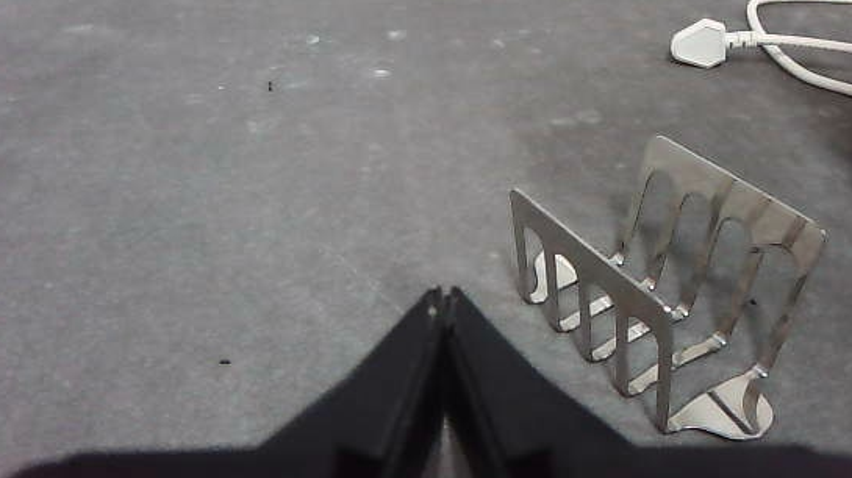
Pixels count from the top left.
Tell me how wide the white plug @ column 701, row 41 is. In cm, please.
4 centimeters
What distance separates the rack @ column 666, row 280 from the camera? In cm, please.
32 centimeters
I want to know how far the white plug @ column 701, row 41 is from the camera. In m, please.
0.50 meters
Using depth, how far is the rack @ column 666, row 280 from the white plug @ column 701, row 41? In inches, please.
10 inches
